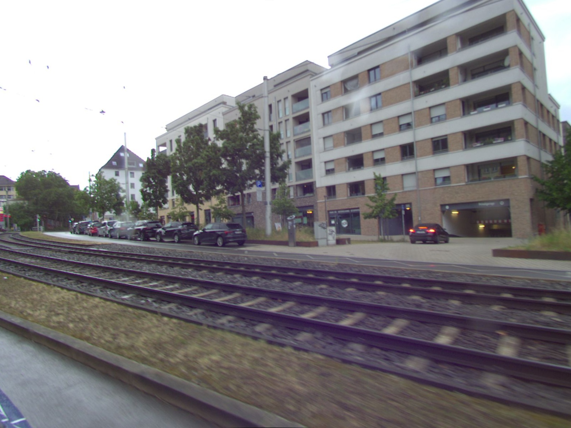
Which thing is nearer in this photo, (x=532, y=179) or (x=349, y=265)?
(x=349, y=265)

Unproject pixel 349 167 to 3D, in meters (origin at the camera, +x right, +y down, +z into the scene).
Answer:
(7.24, -5.16, 40.88)

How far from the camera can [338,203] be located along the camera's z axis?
135ft

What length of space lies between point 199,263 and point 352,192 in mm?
30975

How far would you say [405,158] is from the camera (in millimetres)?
35804

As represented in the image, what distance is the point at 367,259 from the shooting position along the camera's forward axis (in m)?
14.2

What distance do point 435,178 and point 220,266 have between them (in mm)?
27511

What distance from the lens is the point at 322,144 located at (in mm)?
42836

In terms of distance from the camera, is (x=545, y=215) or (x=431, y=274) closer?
(x=431, y=274)

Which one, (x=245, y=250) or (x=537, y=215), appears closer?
(x=245, y=250)

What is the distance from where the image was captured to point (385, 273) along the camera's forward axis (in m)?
9.82

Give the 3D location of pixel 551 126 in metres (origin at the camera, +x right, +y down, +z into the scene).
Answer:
(27.15, -8.71, 37.52)

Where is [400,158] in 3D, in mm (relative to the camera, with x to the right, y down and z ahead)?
(11411, -5383, 35985)

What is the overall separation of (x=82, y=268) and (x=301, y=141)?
3865cm

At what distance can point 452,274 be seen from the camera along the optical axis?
9163 mm

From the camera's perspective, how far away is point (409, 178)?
117 ft

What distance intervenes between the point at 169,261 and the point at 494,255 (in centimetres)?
1299

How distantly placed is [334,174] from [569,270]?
1241 inches

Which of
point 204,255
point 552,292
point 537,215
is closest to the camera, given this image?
point 552,292

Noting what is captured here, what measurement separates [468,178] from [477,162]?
5.61 ft

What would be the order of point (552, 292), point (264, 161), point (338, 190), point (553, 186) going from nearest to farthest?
point (552, 292), point (264, 161), point (553, 186), point (338, 190)

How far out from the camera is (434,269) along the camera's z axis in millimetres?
10956

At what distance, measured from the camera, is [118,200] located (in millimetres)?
46278
